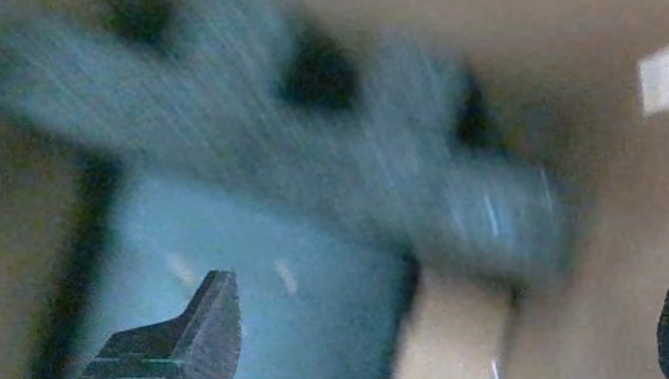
Seen from the camera, point (88,335) lies at a depth of 39.8cm.
Between point (184,287) and point (324,42), the object deeper in the scene is point (184,287).
As the crow flies, point (88,335) to point (184,287) is 6.3cm.
